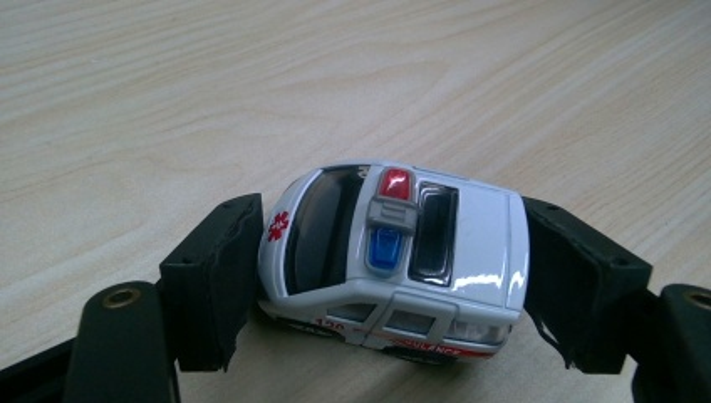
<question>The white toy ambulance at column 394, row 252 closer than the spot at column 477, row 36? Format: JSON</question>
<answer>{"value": true}</answer>
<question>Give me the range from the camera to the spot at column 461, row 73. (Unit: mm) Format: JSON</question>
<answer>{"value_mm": 152}</answer>
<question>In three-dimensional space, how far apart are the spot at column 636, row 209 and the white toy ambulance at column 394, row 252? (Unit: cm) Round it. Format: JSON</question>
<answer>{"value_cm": 11}</answer>
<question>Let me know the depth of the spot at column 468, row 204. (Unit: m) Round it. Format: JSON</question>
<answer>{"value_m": 0.07}</answer>
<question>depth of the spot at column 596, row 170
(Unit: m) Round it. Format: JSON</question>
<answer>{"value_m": 0.13}</answer>
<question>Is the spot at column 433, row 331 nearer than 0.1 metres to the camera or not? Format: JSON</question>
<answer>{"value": true}</answer>
